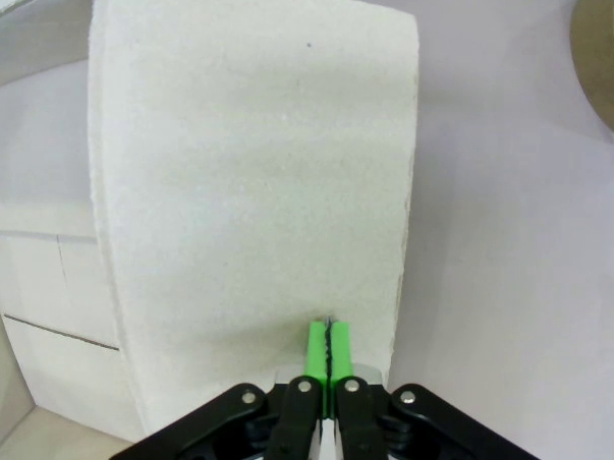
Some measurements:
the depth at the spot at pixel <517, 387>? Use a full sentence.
Looking through the camera, the spot at pixel <517, 387> is about 9.0 inches away.

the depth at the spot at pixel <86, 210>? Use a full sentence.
Looking through the camera, the spot at pixel <86, 210> is about 8.7 inches away.

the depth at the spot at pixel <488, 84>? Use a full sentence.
Looking through the camera, the spot at pixel <488, 84> is about 7.0 inches away.

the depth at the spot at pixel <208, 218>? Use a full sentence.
Looking through the camera, the spot at pixel <208, 218> is about 4.5 inches away.

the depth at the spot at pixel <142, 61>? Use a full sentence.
Looking through the camera, the spot at pixel <142, 61> is about 4.0 inches away.

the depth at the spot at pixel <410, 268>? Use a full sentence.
Looking through the camera, the spot at pixel <410, 268> is about 8.4 inches away.

